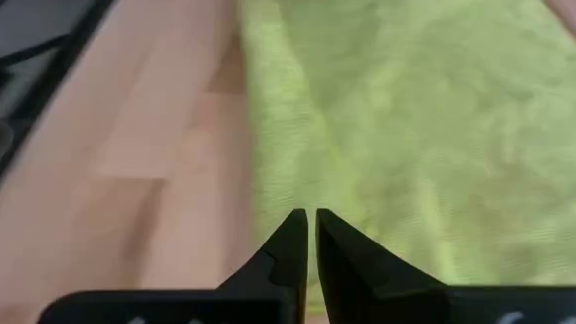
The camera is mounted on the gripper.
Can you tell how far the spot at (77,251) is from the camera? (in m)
0.155 m.
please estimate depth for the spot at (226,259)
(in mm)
155 mm.
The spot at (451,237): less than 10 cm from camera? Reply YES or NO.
NO.
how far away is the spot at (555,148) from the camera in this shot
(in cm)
19.5 cm.
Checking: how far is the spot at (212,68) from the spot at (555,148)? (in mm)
229 mm.
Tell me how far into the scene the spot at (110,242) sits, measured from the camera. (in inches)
6.2 in.
